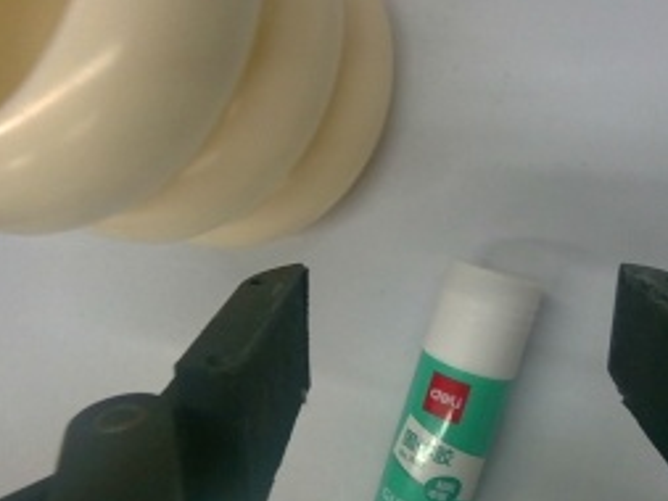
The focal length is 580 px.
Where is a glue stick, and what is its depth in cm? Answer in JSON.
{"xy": [487, 304], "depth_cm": 14.3}
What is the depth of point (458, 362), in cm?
14.3
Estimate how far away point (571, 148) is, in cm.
15.9
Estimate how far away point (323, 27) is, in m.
0.130
